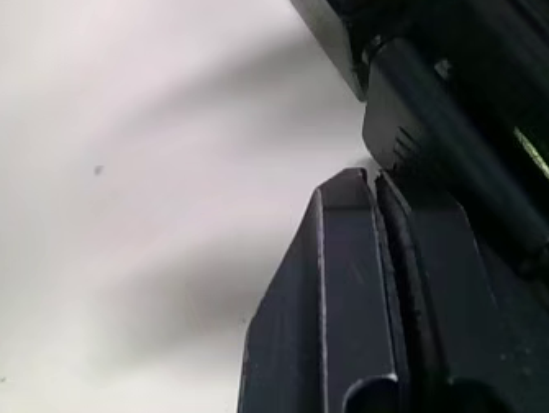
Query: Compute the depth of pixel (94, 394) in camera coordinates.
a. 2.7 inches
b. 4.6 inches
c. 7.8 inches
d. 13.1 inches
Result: b
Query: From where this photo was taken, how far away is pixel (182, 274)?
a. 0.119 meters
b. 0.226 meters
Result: a
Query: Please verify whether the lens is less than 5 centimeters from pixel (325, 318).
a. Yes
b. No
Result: b
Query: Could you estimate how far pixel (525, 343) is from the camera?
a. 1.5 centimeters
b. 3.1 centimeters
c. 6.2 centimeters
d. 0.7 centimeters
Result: c
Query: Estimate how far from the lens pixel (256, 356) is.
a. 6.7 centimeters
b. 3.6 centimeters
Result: a
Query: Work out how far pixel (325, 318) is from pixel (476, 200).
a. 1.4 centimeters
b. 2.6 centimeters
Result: b
